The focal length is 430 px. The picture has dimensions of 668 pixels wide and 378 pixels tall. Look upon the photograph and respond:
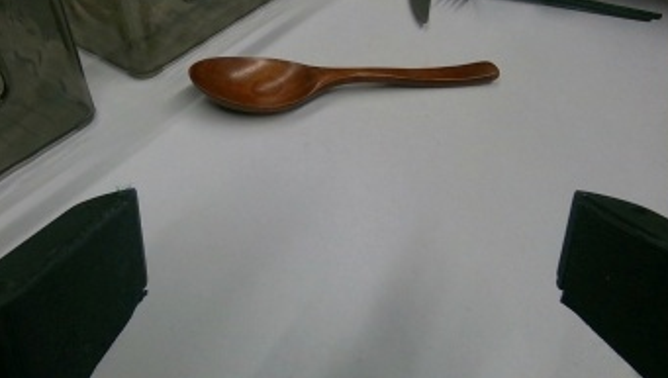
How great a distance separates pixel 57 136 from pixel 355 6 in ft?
0.708

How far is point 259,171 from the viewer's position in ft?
0.644

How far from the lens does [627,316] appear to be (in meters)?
0.073

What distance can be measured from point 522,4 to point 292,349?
1.082 feet

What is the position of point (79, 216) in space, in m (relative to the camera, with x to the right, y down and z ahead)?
(-0.046, 0.005, 0.074)

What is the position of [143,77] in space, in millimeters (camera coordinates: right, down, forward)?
(-103, -61, 224)

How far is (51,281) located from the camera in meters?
0.061

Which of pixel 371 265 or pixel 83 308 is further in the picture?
pixel 371 265

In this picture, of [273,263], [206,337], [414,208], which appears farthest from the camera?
[414,208]

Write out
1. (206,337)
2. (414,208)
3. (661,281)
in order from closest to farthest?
(661,281) < (206,337) < (414,208)

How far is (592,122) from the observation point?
256 millimetres

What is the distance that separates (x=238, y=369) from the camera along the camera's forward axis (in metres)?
0.141

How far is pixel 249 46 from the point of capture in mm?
258

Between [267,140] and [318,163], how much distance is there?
0.029m

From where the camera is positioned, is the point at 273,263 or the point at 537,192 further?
the point at 537,192

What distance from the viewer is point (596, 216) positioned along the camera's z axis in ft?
0.249

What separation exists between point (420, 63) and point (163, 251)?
19.2 cm

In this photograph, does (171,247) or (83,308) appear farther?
(171,247)

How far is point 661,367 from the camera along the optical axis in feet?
0.226

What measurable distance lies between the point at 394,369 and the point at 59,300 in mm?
116

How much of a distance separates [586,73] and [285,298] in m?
0.258

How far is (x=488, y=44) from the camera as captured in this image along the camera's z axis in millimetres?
299

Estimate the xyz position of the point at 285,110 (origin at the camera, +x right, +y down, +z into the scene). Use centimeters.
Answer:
(-2.6, -4.2, 22.3)
